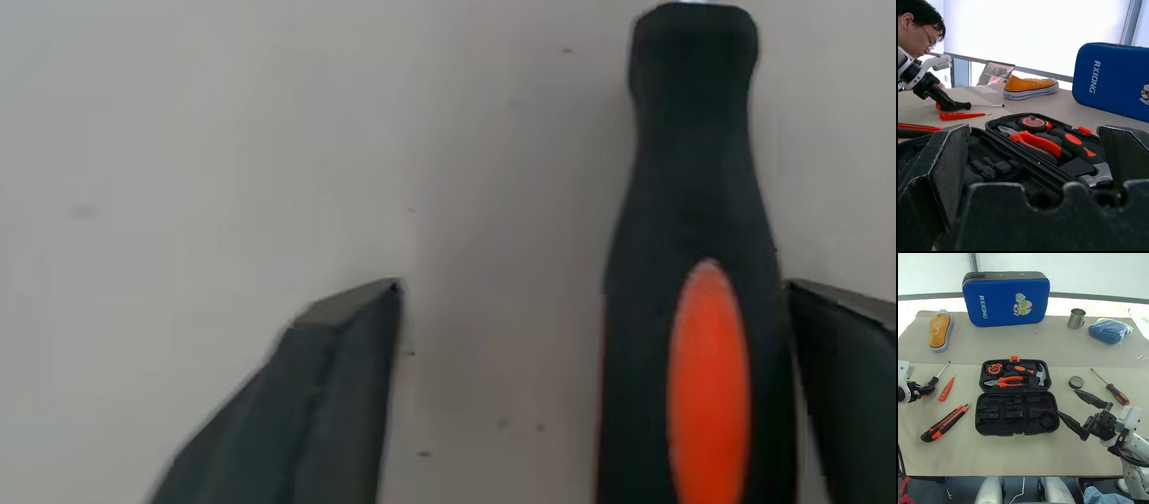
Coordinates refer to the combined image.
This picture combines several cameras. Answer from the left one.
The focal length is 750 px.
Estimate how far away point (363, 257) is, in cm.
10.9
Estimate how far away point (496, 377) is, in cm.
10.4
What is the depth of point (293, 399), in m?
0.068
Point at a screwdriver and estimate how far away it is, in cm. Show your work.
Location: (697, 380)
Opposite edges: (610, 246), (775, 254)
Span in pixels = √((775 − 610)² + (254 − 246)²) = 165 px
True span ≈ 2.0 cm
Depth = focal length × true span ÷ span in pixels = 750 × 2.0 ÷ 165 = 9.1 cm
